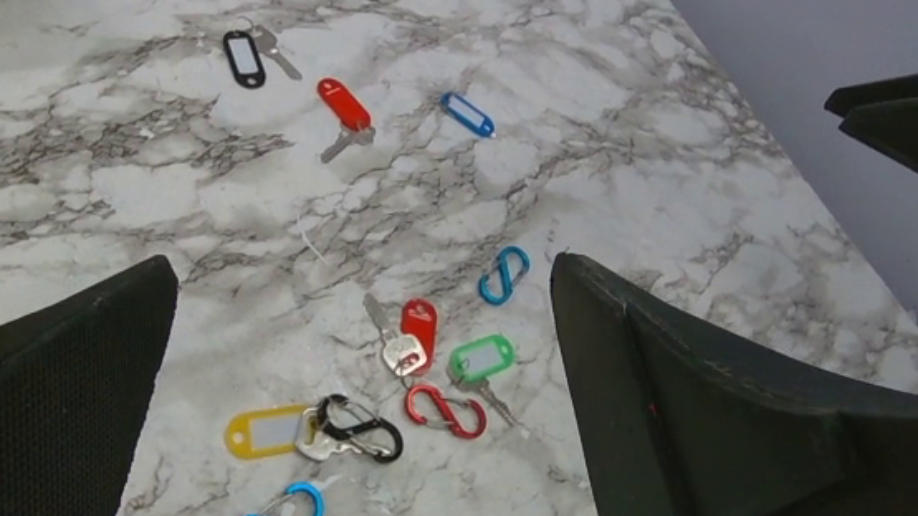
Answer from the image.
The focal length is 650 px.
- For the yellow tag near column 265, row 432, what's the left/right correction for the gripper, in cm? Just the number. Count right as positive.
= -5.8
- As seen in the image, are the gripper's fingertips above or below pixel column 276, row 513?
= above
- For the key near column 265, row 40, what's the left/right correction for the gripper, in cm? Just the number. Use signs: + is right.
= -8.4
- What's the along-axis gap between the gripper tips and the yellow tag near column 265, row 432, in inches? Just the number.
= 1.3
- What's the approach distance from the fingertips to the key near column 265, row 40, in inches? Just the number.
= 11.9
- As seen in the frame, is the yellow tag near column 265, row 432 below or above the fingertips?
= below
